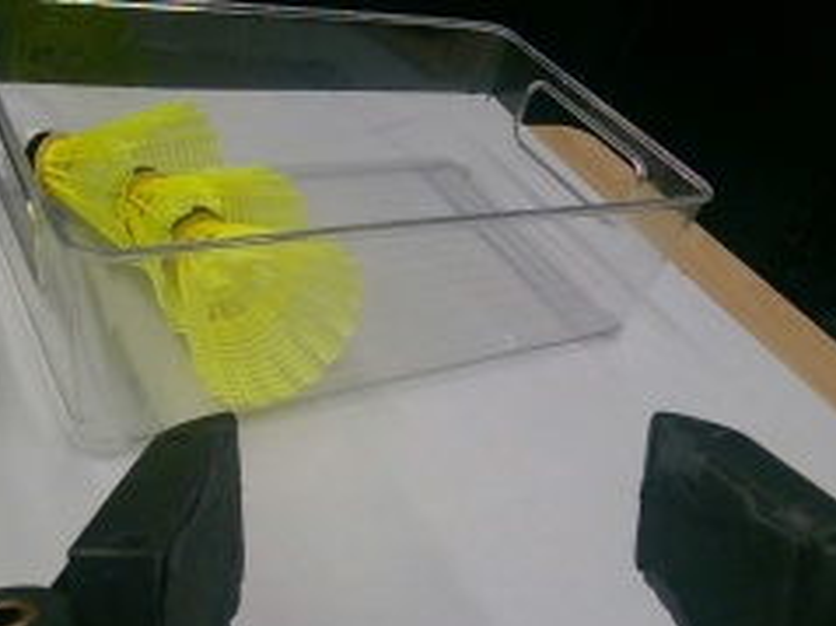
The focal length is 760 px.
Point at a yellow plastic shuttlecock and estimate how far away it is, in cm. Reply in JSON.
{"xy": [260, 302], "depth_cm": 22.5}
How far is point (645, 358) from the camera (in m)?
0.352
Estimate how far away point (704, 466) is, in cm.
8.3
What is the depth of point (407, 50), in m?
0.372
